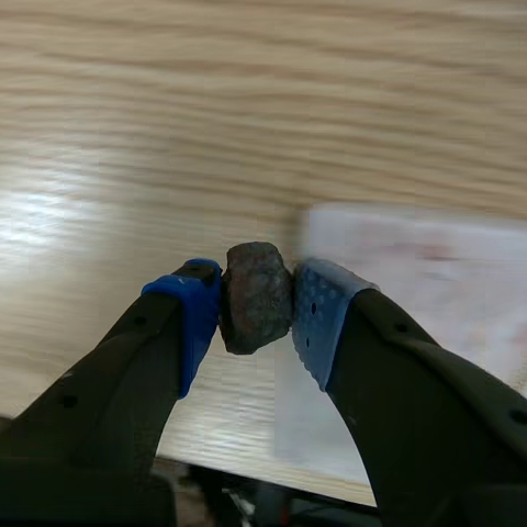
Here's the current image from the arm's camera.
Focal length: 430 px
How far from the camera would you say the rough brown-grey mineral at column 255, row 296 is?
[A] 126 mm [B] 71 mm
A
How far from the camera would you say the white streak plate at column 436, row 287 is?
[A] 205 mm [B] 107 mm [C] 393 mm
B
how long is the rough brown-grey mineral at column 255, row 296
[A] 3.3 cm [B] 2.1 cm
A
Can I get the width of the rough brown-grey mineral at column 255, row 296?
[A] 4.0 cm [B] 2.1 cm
B
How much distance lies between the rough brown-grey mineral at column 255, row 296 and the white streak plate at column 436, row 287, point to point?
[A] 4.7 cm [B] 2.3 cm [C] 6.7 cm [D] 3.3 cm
A
